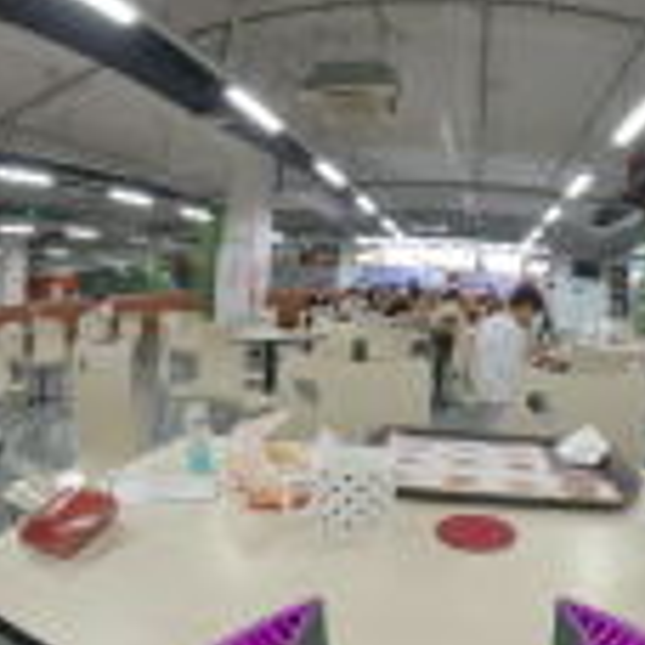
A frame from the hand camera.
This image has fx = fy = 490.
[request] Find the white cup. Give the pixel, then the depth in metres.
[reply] (353, 495), 0.46 metres
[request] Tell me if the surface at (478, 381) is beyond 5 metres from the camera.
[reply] No
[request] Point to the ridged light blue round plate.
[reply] Ridged light blue round plate not found
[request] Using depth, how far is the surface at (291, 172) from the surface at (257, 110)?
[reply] 3.65 metres
